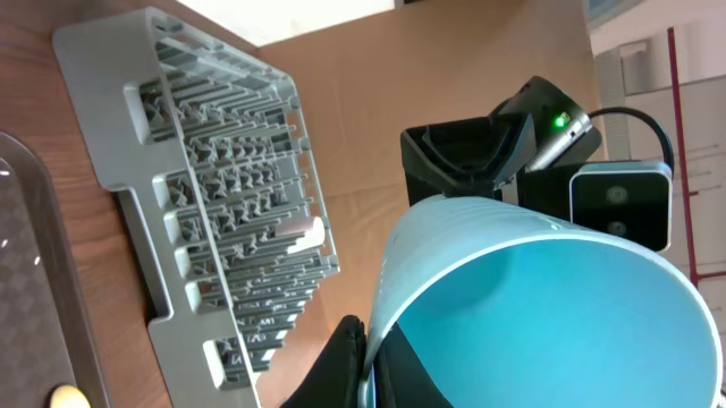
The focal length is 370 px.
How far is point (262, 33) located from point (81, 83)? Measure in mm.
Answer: In the real scene, point (262, 33) and point (81, 83) are separated by 544mm, point to point.
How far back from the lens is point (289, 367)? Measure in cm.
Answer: The estimated depth of point (289, 367) from the camera is 75.0cm.
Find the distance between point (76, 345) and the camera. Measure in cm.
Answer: Seen from the camera, point (76, 345) lies at a depth of 31.9cm.
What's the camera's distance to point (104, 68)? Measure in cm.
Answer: The distance from the camera to point (104, 68) is 36.3cm.
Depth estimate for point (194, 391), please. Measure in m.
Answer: In camera coordinates, point (194, 391) has a depth of 0.419m.
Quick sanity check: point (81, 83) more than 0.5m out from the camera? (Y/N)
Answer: N
